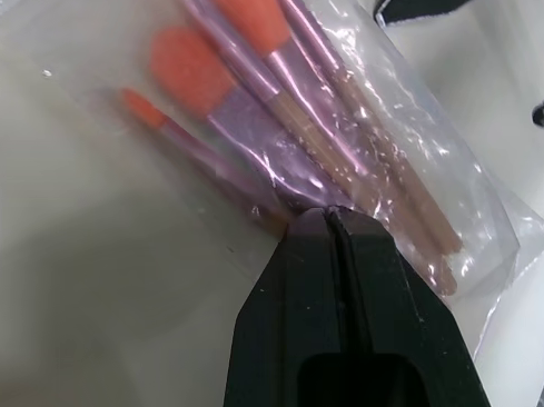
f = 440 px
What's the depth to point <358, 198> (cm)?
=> ~11.1 cm
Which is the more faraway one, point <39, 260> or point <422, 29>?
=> Point <422, 29>
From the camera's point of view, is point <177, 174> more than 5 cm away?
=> Yes
